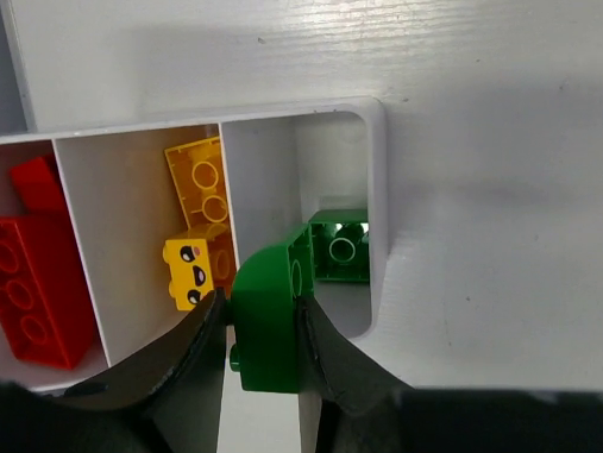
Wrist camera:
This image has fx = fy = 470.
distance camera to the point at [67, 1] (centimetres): 25.5
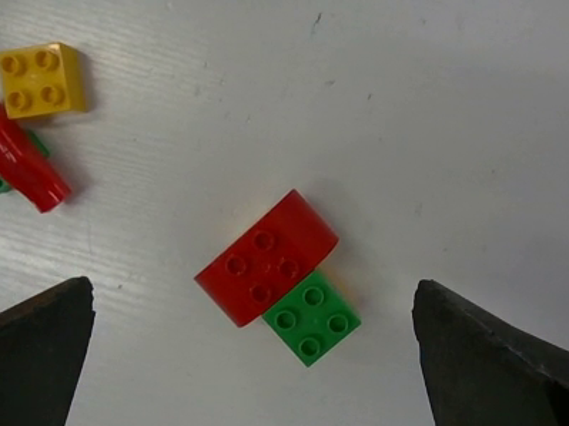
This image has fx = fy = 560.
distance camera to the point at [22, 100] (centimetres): 25.8
